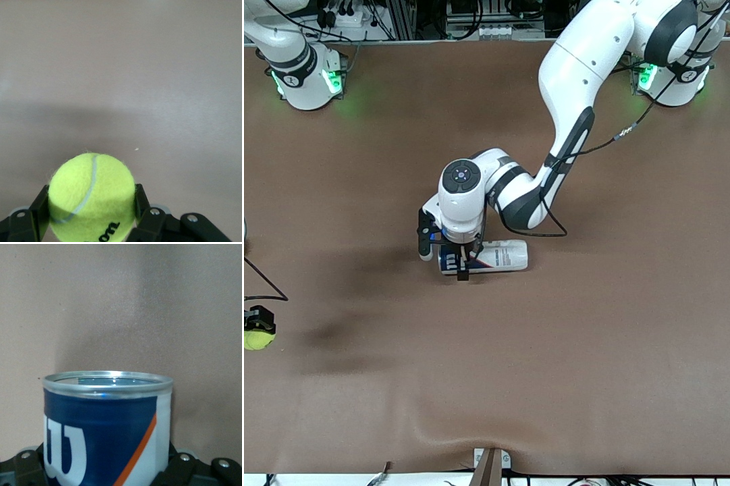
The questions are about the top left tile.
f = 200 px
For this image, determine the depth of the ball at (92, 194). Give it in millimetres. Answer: Approx. 125 millimetres
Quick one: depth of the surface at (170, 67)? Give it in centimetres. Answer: Approx. 32.9 centimetres
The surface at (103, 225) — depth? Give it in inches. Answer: Approx. 4.8 inches
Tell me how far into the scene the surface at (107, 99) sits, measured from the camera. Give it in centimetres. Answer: Approx. 33.6 centimetres
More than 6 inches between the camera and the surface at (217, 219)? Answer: Yes
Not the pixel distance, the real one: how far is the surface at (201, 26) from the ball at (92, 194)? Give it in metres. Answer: Approx. 0.320 metres
